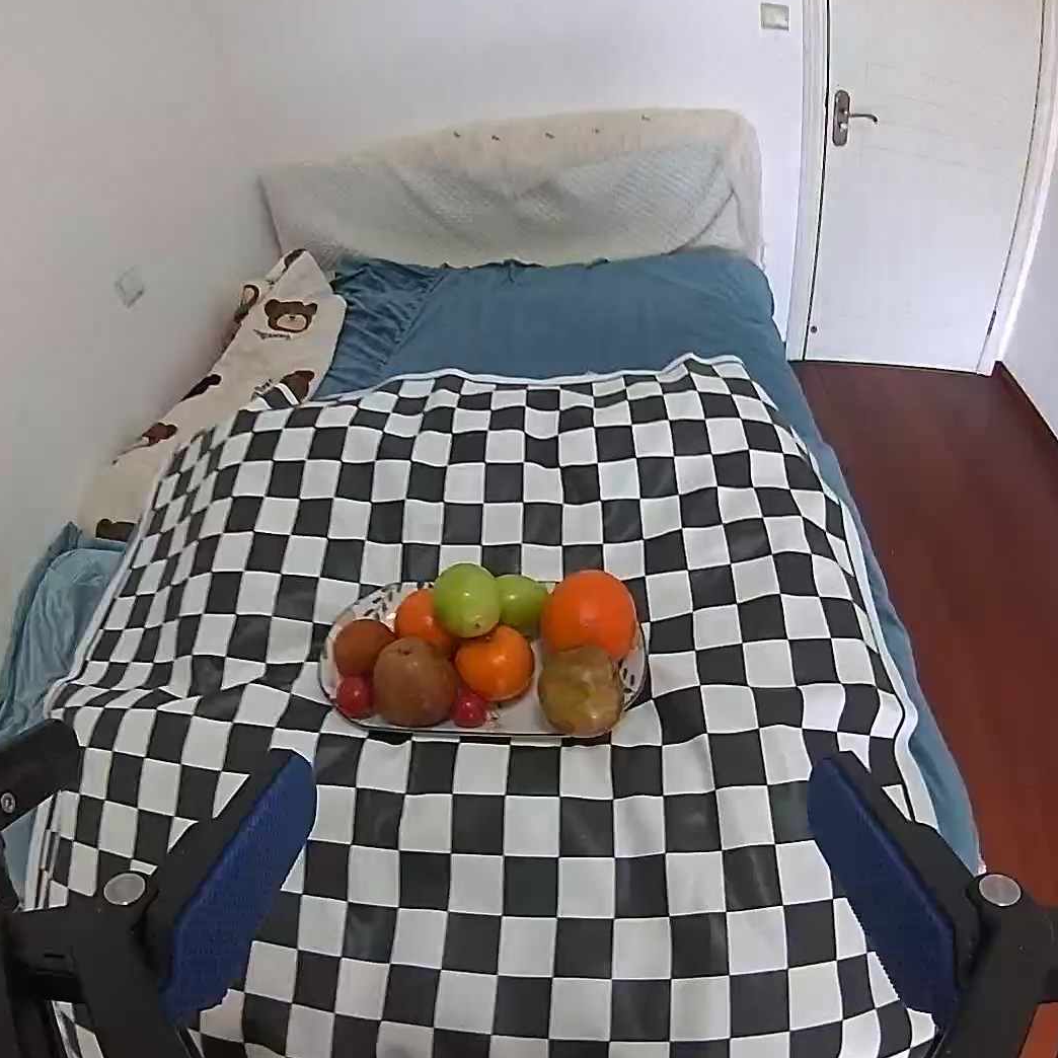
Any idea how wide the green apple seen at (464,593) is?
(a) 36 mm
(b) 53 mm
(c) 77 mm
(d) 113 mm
(b) 53 mm
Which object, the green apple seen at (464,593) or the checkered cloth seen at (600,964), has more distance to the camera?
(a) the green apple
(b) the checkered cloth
(a) the green apple
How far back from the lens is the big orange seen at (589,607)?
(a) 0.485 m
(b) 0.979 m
(a) 0.485 m
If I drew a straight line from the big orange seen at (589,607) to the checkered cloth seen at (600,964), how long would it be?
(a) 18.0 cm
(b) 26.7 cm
(b) 26.7 cm
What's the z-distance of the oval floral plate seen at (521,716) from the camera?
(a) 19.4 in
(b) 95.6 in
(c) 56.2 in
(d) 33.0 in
(a) 19.4 in
